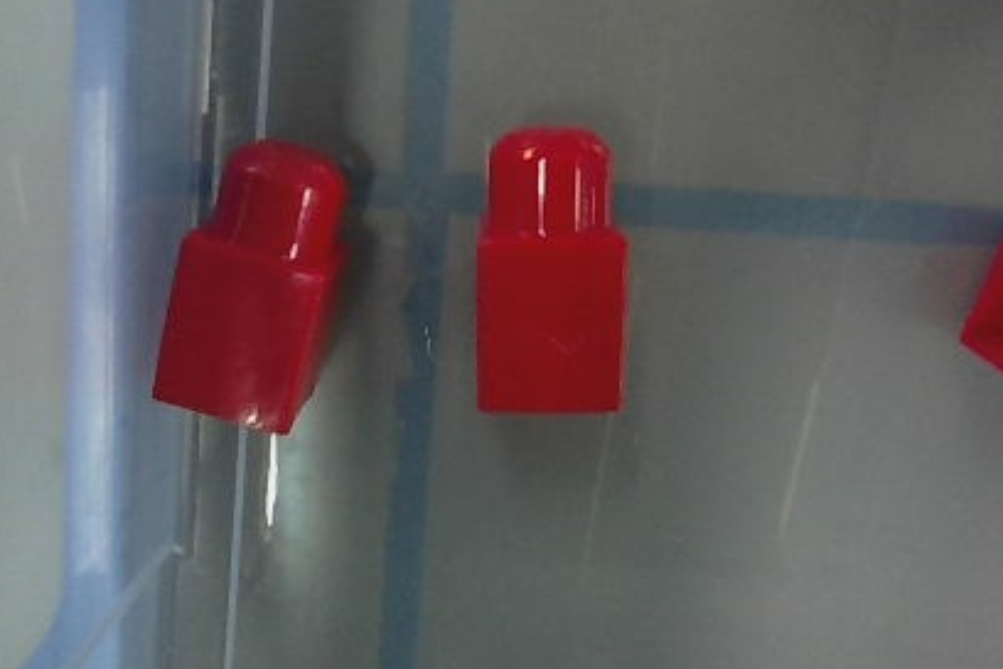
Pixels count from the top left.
[INFO] longest extent of the red block at <259, 266>: 6cm
[INFO] the red block at <259, 266> width across: 3cm
